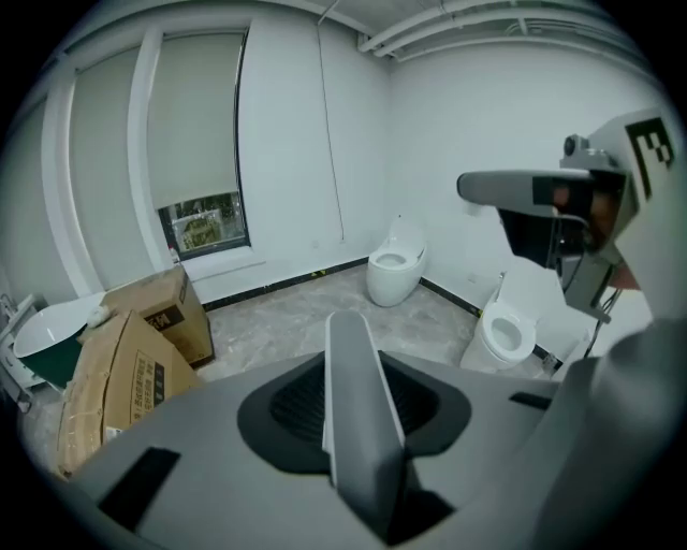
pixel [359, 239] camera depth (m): 1.9
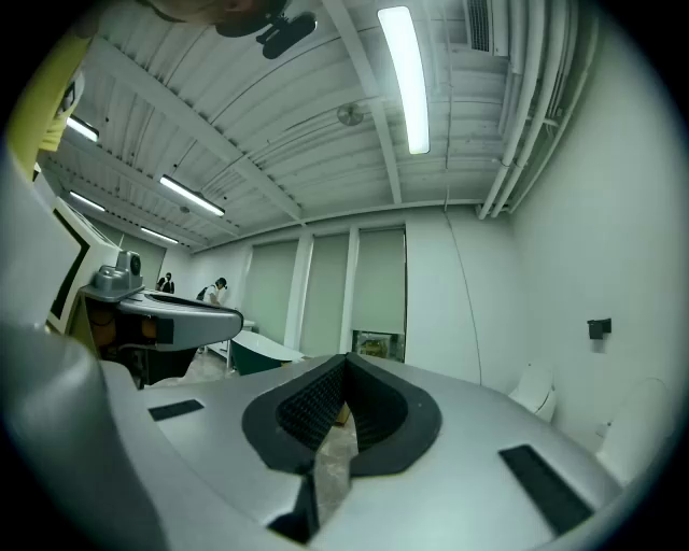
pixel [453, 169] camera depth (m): 1.6
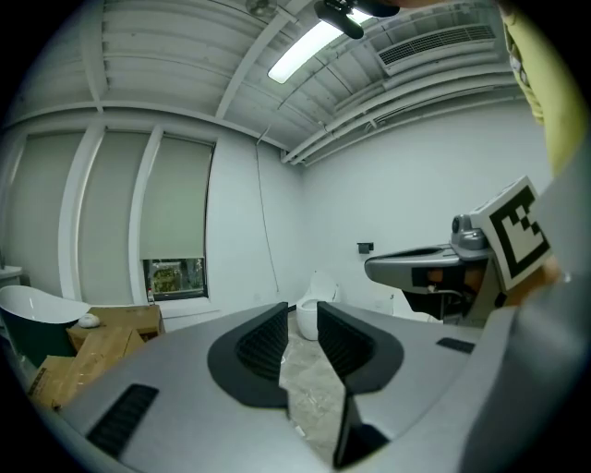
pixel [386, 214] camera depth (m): 1.5
